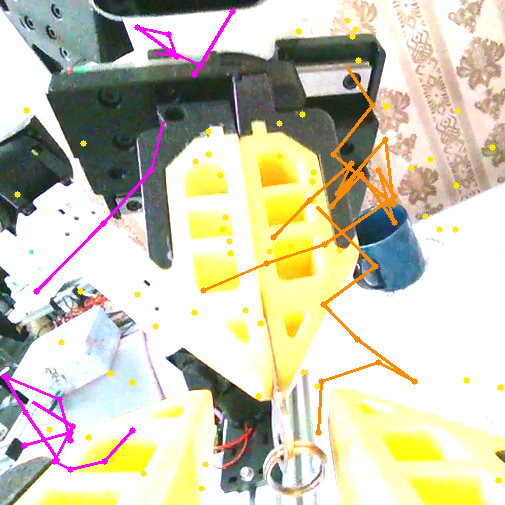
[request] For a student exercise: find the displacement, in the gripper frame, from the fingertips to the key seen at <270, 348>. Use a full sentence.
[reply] The TCP reaches the key seen at <270, 348> after a tool-frame translation of 0.0in to the left, 0.5in up and 0.2in forward.
